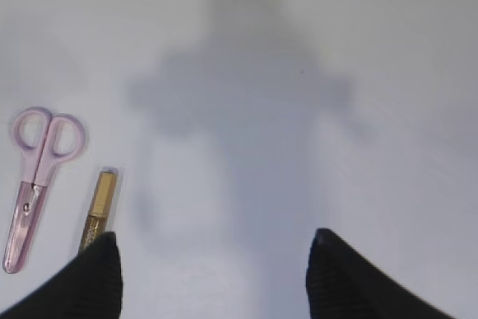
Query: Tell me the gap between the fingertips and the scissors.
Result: Approximately 221 millimetres.
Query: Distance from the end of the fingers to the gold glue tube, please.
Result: Approximately 191 millimetres.
